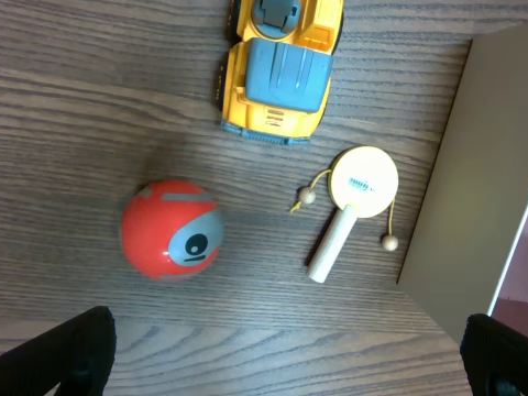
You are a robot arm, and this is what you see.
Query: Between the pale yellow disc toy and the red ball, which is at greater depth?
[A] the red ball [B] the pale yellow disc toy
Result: [B]
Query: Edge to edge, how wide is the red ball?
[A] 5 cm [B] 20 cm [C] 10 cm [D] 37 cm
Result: [A]
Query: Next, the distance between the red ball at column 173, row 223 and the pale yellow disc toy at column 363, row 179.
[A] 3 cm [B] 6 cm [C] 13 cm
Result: [C]
